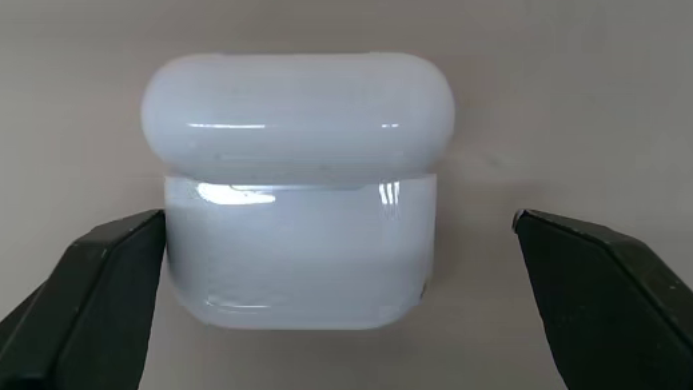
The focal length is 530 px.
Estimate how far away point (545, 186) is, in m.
0.101
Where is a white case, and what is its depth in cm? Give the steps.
Pixel: (298, 192)
Endpoints: (297, 55), (297, 329)
Span in pixels = 329 - 55 = 274 px
True span ~ 4.6 cm
Depth = focal length * true span / span in pixels = 530 * 4.6 / 274 = 8.9 cm
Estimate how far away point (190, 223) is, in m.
0.090
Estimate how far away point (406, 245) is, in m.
0.088
